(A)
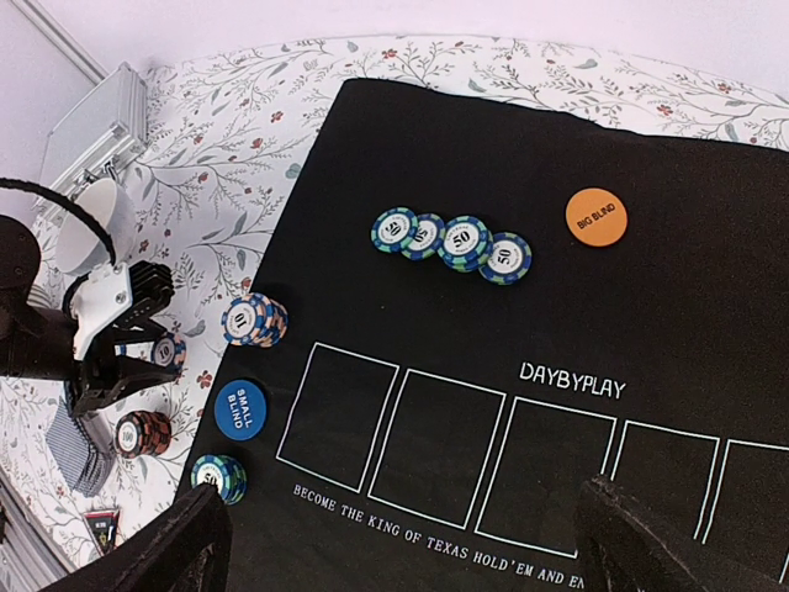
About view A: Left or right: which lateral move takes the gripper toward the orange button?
right
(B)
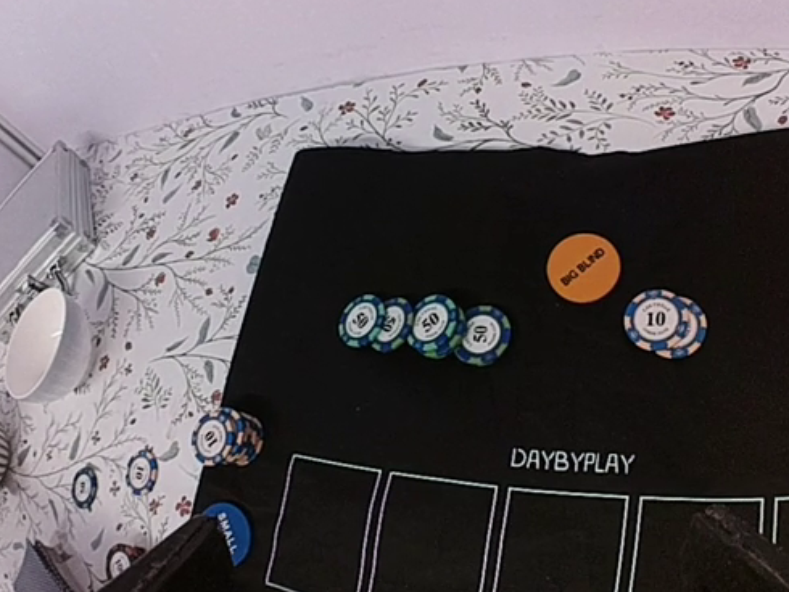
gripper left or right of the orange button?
left
